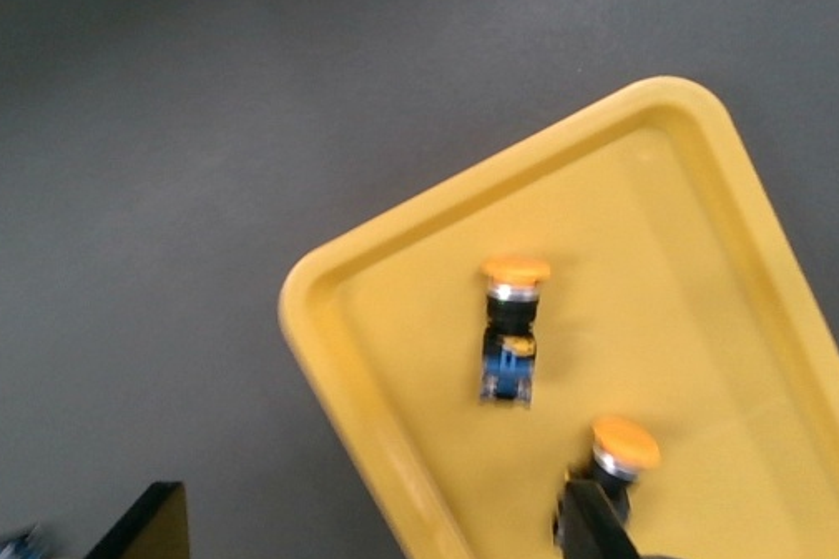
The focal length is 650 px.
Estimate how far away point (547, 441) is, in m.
0.392
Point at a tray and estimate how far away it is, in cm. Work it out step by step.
Position in the image: (799, 375)
Edge pixels: (399, 541), (827, 327)
Size in pixels = √((827 - 399)² + (541 - 327)²) = 479 px
Actual size ≈ 26.6 cm
Distance = focal length × actual size / size in pixels = 650 × 26.6 / 479 = 36.1 cm
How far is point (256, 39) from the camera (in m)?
0.379
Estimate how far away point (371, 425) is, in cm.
38.3
